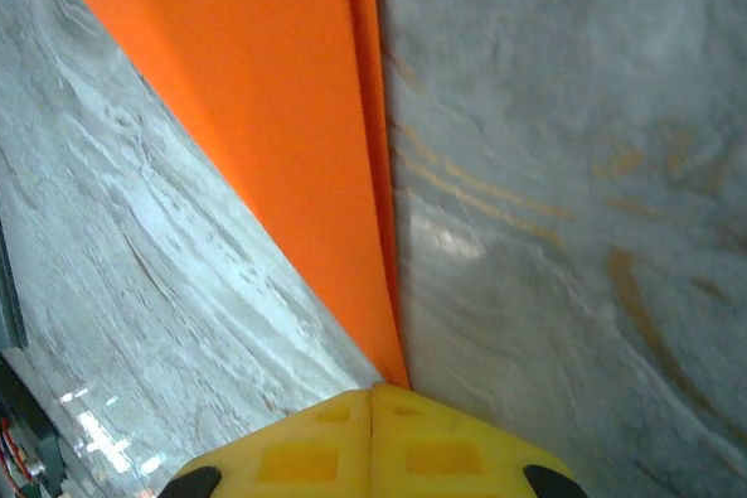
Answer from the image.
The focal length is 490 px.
- How far do I shift left or right to line up with the thin orange paper sheet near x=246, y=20?
- left: 2.1cm
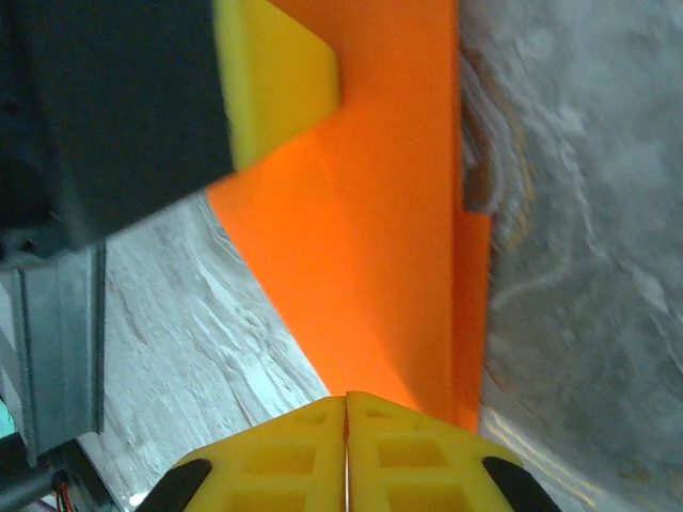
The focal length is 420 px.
- How far do I shift left or right to line up with the thin orange paper sheet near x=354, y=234?
- right: 0.2cm
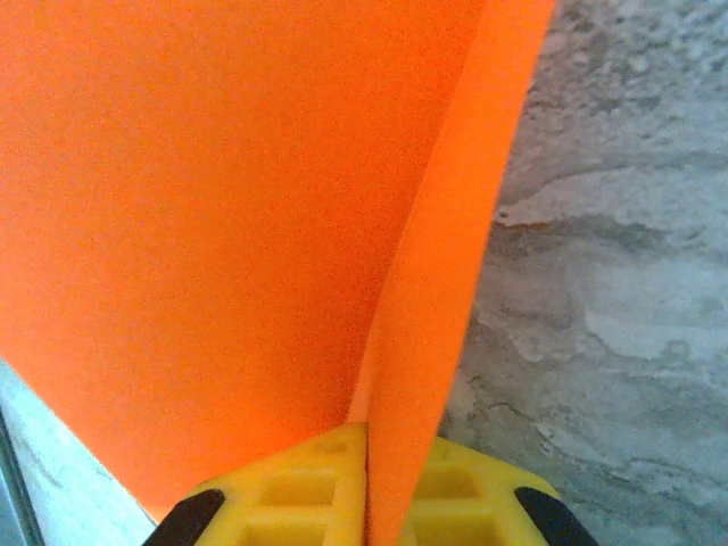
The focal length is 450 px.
- How far do I shift left or right to line up with the thin orange paper sheet near x=213, y=162?
- left: 2.9cm
